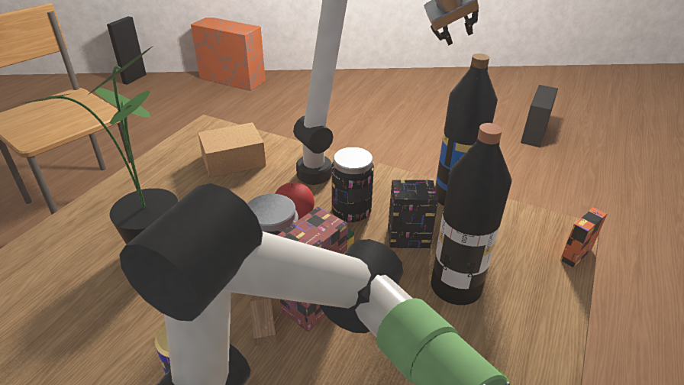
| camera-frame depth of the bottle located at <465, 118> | 905 millimetres |
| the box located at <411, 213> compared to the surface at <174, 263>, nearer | the surface at <174, 263> |
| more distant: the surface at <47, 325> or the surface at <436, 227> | the surface at <436, 227> |
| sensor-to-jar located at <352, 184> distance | 929 millimetres |
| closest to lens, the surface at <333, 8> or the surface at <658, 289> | the surface at <333, 8> |
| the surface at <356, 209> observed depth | 967 millimetres |
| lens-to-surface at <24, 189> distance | 2350 millimetres |
